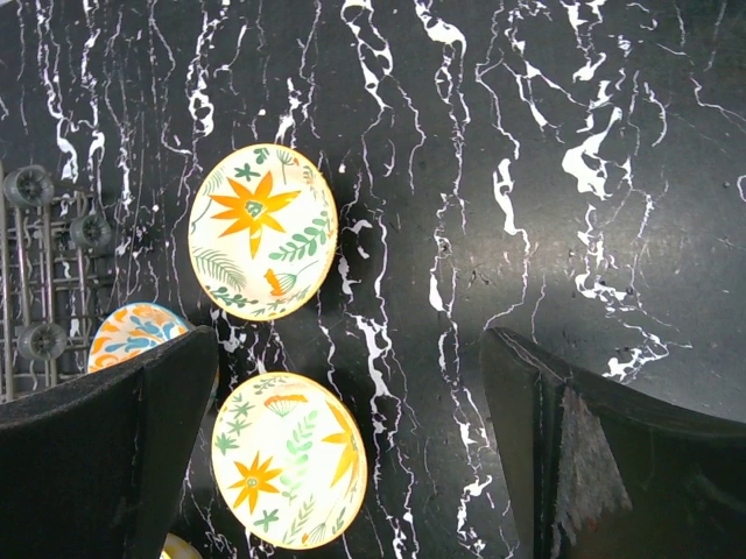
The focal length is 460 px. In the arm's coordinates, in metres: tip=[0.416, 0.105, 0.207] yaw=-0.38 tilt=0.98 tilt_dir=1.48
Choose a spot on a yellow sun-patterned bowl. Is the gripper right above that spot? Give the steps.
Yellow sun-patterned bowl: at (262, 220)
Spot straight below the gripper: (458, 316)
Offset right in the image ≈ -0.152 m
Offset up in the image ≈ 0.075 m
Image right, in the arm's axes = (cos(yaw), sin(yaw)) = (cos(-0.38), sin(-0.38)) = (0.929, -0.371)
Image up, in the arm's axes = (-sin(yaw), cos(yaw)) = (0.371, 0.929)
Move = offset right × image right + offset up × image up = -0.152 × (0.929, -0.371) + 0.075 × (0.371, 0.929) = (-0.113, 0.126) m
New position = tip + move = (0.416, 0.105) + (-0.113, 0.126) = (0.303, 0.231) m
Length of the move = √((-0.113)² + 0.126²) = 0.169 m
Lined up (within 0.02 m)? 0.169 ≥ 0.02, so no
